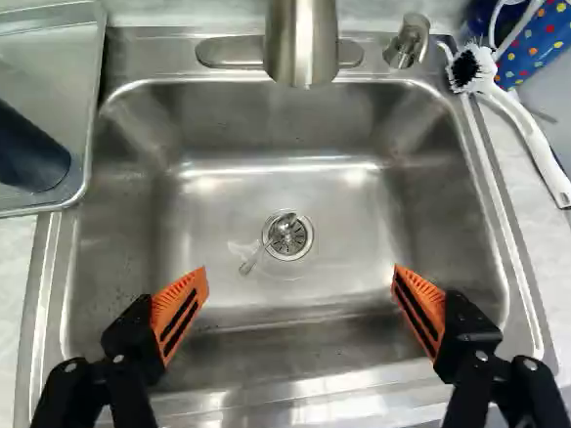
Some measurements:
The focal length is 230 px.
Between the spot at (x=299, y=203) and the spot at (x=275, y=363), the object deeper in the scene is the spot at (x=299, y=203).
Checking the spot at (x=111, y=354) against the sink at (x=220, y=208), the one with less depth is the spot at (x=111, y=354).
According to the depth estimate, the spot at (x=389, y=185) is 0.534 metres from the camera.
